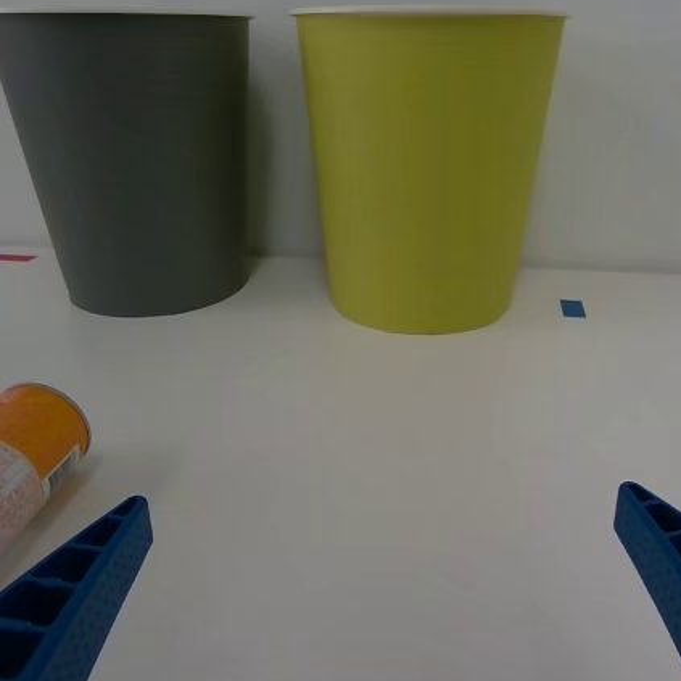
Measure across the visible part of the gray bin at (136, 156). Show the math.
Real size: about 22.5 cm
Opposite edges: (123, 13), (123, 314)
Size in the image = 314 - 13 = 301 px
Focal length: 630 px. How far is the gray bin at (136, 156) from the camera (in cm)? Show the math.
Distance = focal length * real size / size in the image = 630 * 22.5 / 301 = 47.1 cm
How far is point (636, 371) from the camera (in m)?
0.44
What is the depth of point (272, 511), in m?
0.31
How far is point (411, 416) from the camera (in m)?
0.39
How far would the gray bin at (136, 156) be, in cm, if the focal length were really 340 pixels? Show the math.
Distance = focal length * real size / size in the image = 340 * 22.5 / 301 = 25.4 cm
